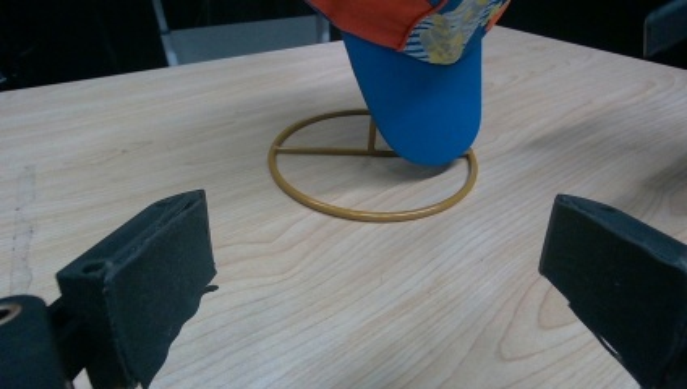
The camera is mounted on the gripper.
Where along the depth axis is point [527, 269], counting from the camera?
18.6 cm
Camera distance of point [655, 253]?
6.1 cm
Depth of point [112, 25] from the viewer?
133.3 cm
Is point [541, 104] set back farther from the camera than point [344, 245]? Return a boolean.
true
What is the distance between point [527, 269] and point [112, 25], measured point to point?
165.9 cm
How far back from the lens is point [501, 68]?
46.2 cm
